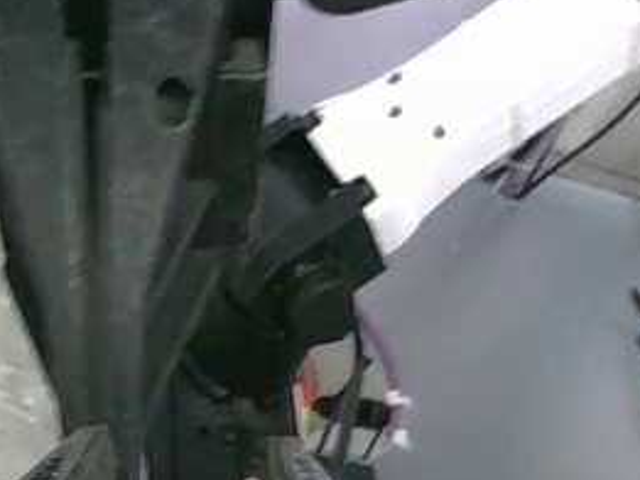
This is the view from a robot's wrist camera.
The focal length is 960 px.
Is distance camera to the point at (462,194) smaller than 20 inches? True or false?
False.
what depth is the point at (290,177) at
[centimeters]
About 43.9 centimeters.
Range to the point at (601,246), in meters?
About 0.797 meters.
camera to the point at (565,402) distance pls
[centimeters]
About 63.2 centimeters.
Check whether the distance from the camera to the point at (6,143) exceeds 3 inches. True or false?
True.
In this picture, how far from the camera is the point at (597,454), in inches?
About 24.0 inches.
